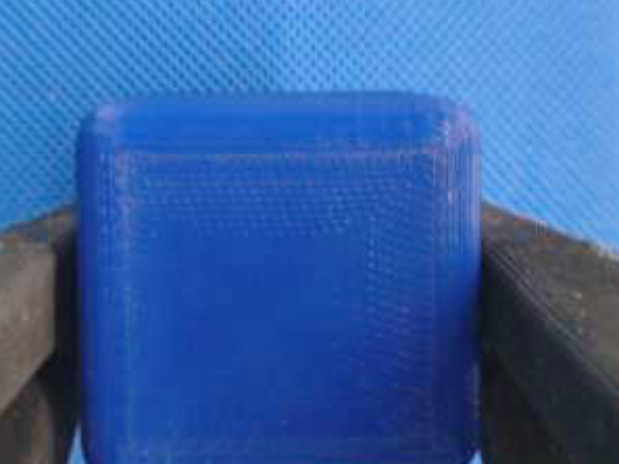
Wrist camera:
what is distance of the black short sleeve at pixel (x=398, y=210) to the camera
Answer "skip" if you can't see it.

skip

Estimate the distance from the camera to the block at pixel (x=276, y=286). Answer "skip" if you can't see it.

That's 12.8 centimeters.

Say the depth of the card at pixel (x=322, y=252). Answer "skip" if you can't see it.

skip

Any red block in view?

No.

